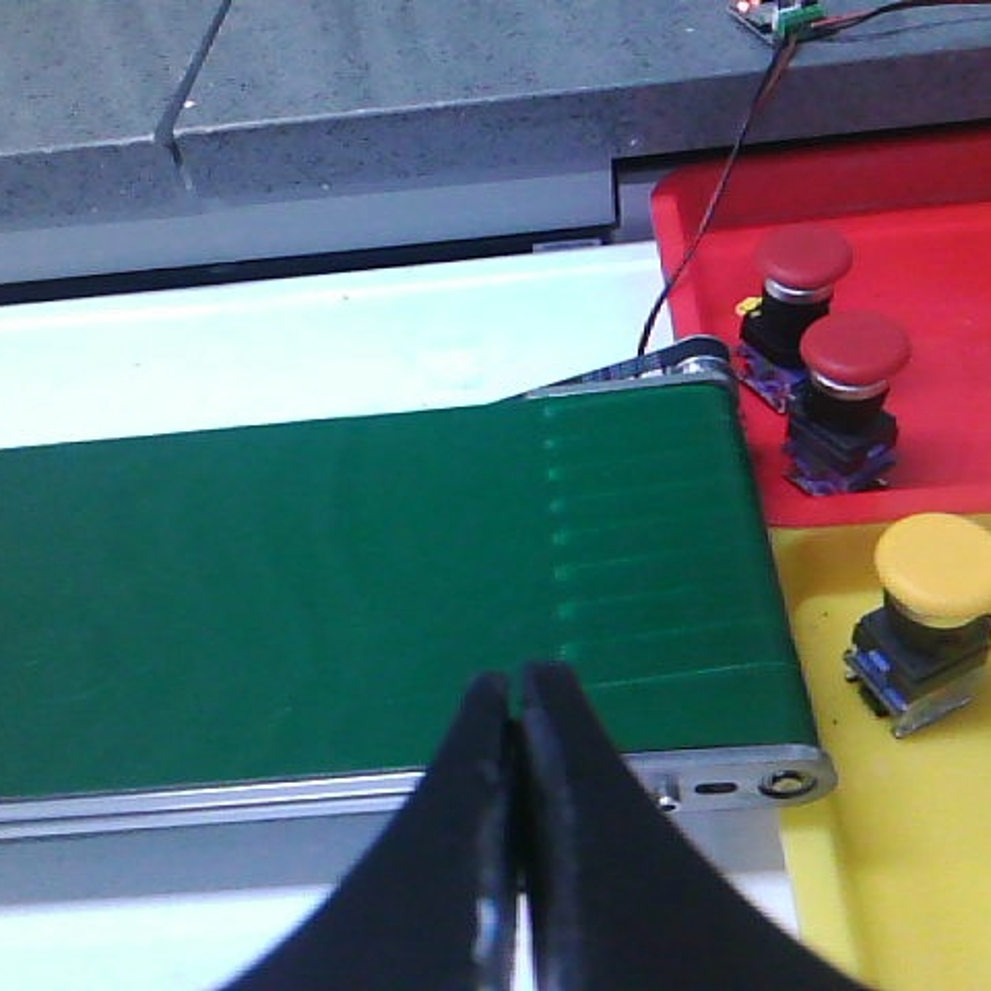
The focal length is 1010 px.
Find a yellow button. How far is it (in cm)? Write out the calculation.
Position in the image: (940, 562)
Edge pixels: (916, 514), (968, 618)
Apparent span = √((968 − 916)² + (618 − 514)²) = 116 px
Real span ≈ 3.5 cm
Distance = focal length × real span / apparent span = 1010 × 3.5 / 116 = 30.5 cm
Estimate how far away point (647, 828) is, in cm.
8.1
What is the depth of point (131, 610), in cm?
33.9
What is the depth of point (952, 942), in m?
0.295
